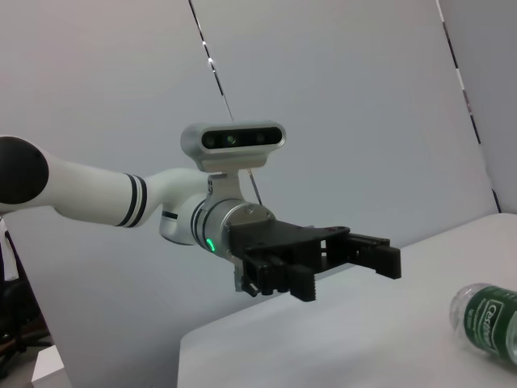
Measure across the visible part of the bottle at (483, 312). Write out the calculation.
Real size ≈ 6.1 cm
Edge pixels: (483, 283), (483, 351)
Size in the image = 351 - 283 = 68 px
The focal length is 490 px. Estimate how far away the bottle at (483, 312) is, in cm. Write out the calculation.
Distance = focal length * real size / size in the image = 490 * 6.1 / 68 = 44.0 cm
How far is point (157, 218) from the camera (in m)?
0.82
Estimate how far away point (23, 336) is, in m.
3.64
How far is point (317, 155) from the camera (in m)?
0.85
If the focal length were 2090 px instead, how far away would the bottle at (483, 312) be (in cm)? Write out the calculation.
Distance = focal length * real size / size in the image = 2090 * 6.1 / 68 = 187.5 cm
